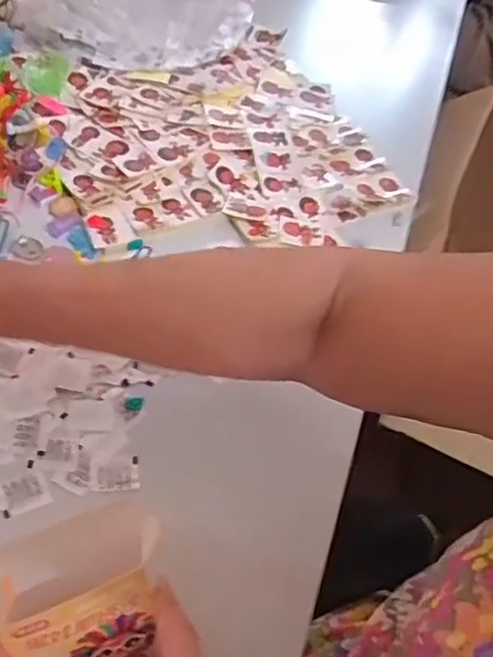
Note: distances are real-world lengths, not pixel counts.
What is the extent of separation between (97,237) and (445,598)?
0.36m

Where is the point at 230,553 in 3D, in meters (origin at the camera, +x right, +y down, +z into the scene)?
(-0.011, 0.146, 0.378)

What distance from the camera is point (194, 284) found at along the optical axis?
312 millimetres

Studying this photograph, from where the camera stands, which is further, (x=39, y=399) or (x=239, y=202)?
(x=239, y=202)

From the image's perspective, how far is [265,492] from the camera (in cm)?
39.2

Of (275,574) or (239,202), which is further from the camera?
(239,202)

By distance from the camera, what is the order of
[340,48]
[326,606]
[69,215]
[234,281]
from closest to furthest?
[234,281] < [326,606] < [69,215] < [340,48]

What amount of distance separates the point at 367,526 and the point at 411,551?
3.0cm

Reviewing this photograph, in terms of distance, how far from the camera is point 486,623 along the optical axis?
24.1cm

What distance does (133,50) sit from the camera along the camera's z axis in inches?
24.29

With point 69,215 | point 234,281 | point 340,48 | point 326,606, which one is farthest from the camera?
point 340,48

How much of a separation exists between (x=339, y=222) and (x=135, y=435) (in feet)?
0.94

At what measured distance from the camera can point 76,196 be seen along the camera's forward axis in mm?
508

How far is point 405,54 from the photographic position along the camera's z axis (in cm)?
100.9

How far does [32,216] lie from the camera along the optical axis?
0.49 meters

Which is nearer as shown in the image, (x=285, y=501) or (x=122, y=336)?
(x=122, y=336)

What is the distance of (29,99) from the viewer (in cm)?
54.8

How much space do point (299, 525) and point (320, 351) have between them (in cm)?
12.6

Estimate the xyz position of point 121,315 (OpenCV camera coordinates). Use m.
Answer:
(-0.067, -0.006, 0.311)

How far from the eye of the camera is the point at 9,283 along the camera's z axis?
29.4 centimetres

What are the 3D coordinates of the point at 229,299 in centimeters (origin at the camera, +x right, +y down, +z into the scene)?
(-1.1, -1.4, 31.7)

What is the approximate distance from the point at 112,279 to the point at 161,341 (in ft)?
0.14

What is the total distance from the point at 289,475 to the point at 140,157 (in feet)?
1.03
